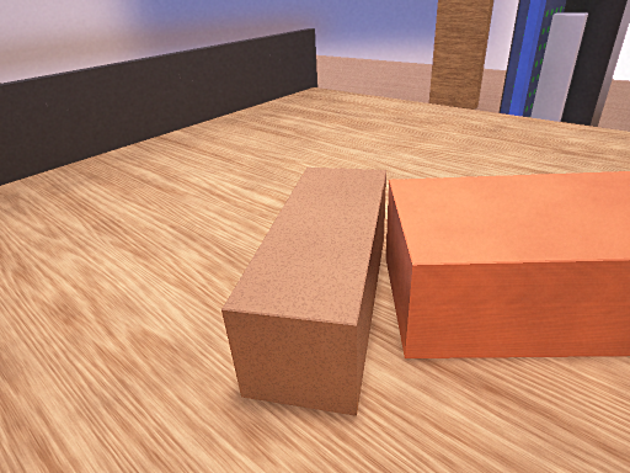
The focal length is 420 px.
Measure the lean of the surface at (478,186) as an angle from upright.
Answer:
Approximately 90 degrees.
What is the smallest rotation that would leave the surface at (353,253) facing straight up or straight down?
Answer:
Approximately 0 degrees.
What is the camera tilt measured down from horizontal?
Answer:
Approximately 32 degrees.
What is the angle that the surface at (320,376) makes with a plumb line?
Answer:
Approximately 0 degrees.
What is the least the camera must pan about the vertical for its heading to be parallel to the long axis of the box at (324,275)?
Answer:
Approximately 15 degrees.
